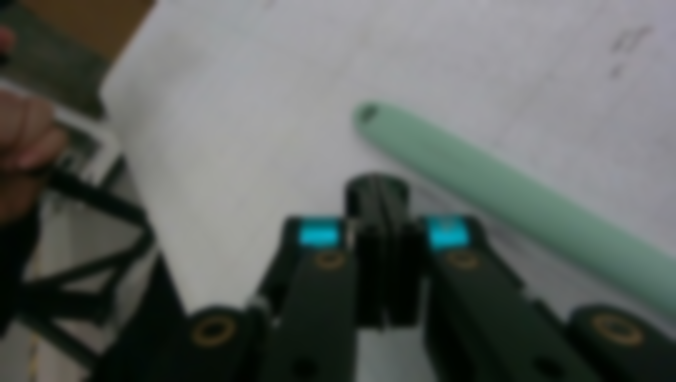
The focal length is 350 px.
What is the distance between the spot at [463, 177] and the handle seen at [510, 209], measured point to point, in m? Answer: 0.015 metres
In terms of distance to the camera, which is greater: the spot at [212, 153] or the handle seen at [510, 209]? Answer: The spot at [212, 153]
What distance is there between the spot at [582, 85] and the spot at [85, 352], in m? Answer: 1.688 metres
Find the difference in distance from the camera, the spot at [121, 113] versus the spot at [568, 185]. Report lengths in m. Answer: 0.213 metres
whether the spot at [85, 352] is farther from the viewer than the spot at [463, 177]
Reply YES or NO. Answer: YES
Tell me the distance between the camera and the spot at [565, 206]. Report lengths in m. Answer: 0.081 metres
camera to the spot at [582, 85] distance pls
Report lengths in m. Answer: 0.092 metres
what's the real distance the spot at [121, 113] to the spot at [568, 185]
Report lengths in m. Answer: 0.331 metres
